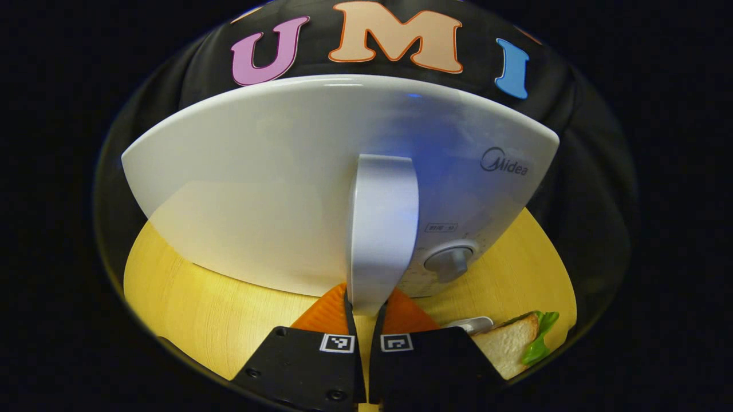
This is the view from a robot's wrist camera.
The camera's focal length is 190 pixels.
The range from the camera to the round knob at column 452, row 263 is 10.6 cm.
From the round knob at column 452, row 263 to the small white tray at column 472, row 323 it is 14.6 cm.
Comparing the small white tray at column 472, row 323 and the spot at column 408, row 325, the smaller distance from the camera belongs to the spot at column 408, row 325.
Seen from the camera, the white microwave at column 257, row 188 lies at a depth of 7.6 cm.
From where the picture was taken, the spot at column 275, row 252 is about 11.8 cm away.
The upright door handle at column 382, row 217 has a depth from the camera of 5.4 cm.
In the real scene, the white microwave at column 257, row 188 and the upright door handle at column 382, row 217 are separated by 6.3 cm, point to point.
